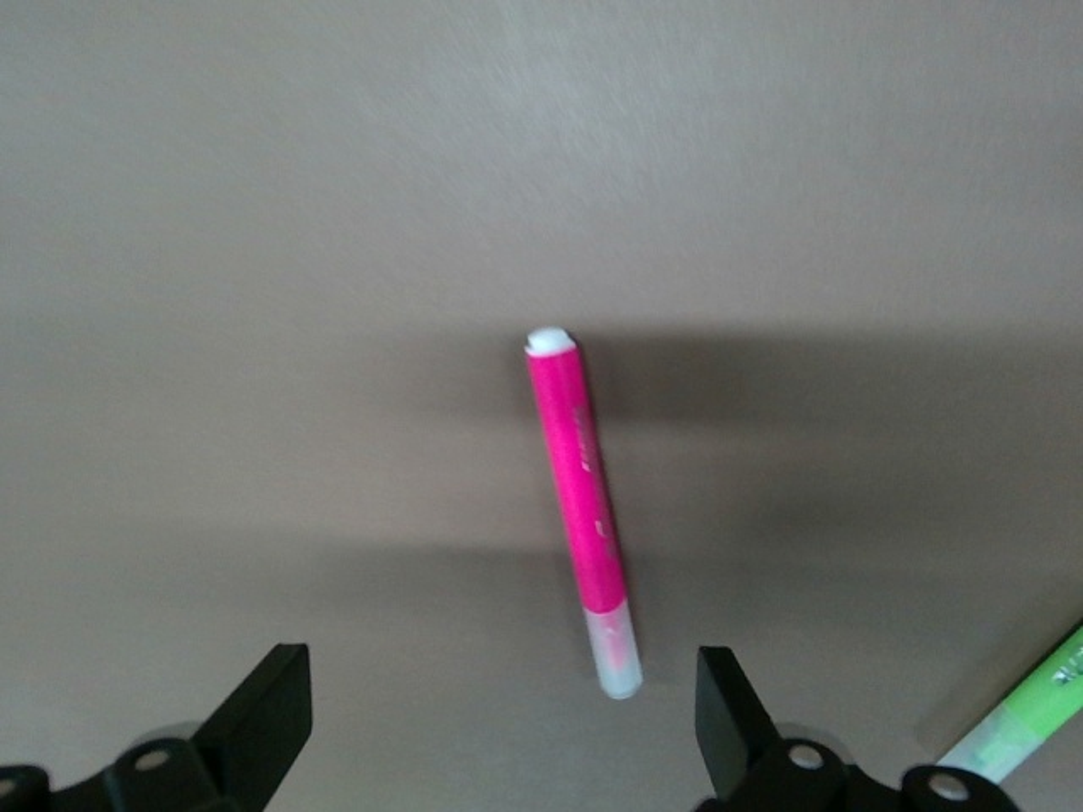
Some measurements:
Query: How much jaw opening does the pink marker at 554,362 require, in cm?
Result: 1.5cm
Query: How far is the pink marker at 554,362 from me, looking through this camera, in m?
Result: 0.202m
